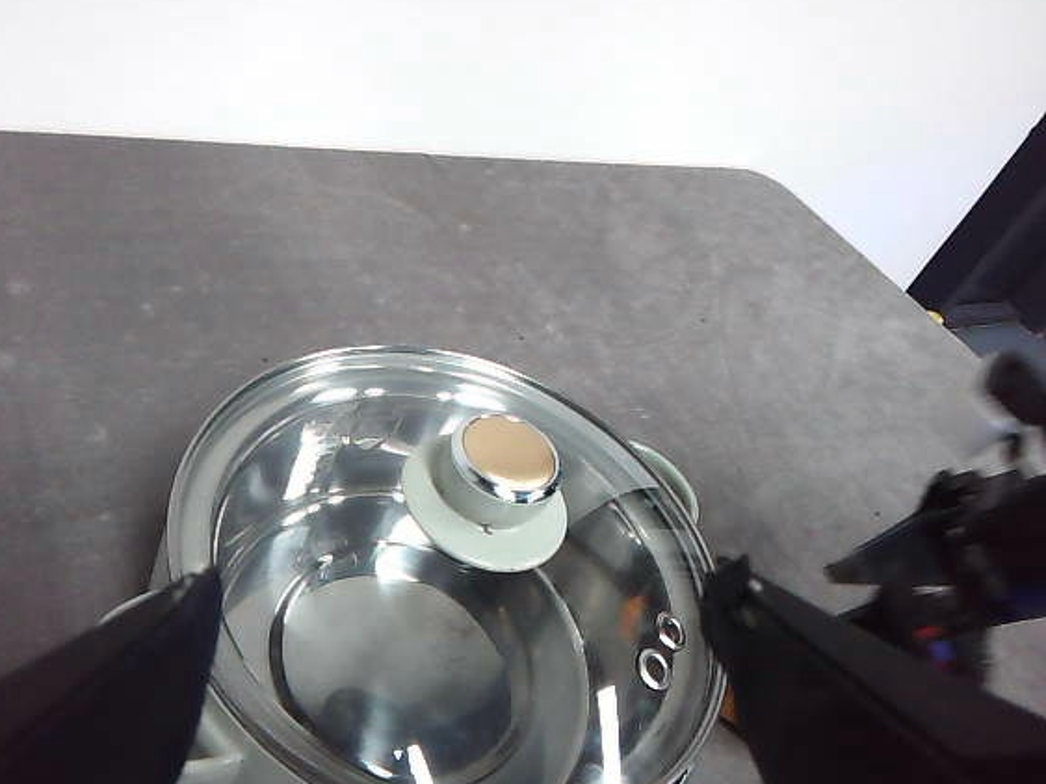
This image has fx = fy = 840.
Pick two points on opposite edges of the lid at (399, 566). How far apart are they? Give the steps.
True size ≈ 23.2 cm
Endpoints: (198, 438), (693, 753)
Apparent size = √((693 − 198)² + (753 − 438)²) = 587 px
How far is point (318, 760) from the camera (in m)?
0.27
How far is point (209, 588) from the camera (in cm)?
12.3
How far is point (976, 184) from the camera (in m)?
1.43
